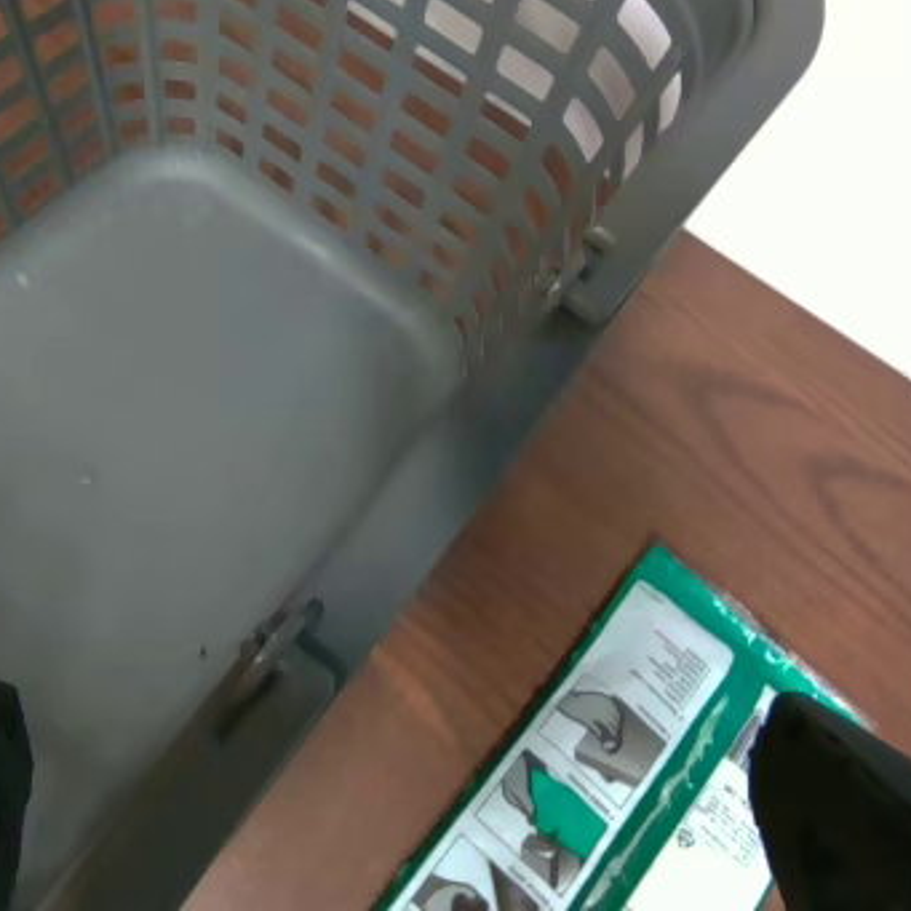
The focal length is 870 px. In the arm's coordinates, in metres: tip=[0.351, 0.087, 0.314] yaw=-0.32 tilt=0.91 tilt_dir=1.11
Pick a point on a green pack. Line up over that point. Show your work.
Green pack: at (599, 821)
Going straight down, the gripper lands at: (258, 815)
Error right in the image ≈ 0.154 m
Error up in the image ≈ 0.000 m
Image right, in the arm's axes = (cos(yaw), sin(yaw)) = (cos(-0.32), sin(-0.32)) = (0.949, -0.315)
Image up, in the arm's axes = (-sin(yaw), cos(yaw)) = (0.315, 0.949)
Move = error right × image right + error up × image up = 0.154 × (0.949, -0.315) + 0.000 × (0.315, 0.949) = (0.146, -0.049) m
Goal = tip + move = (0.351, 0.087) + (0.146, -0.049) = (0.497, 0.038) m
Distance to move = √(0.146² + (-0.049)²) = 0.154 m
Already lined up (within 0.02 m)? 0.154 ≥ 0.02, so no
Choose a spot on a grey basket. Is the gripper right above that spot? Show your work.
Grey basket: at (156, 452)
Going straight down, the gripper lands at: (258, 815)
Error right in the image ≈ -0.064 m
Error up in the image ≈ 0.165 m
Image right, in the arm's axes = (cos(yaw), sin(yaw)) = (cos(-0.32), sin(-0.32)) = (0.949, -0.315)
Image up, in the arm's axes = (-sin(yaw), cos(yaw)) = (0.315, 0.949)
Move = error right × image right + error up × image up = -0.064 × (0.949, -0.315) + 0.165 × (0.315, 0.949) = (-0.009, 0.177) m
Goal = tip + move = (0.351, 0.087) + (-0.009, 0.177) = (0.342, 0.264) m
Distance to move = √((-0.009)² + 0.177²) = 0.177 m
Lined up (within 0.02 m)? 0.177 ≥ 0.02, so no
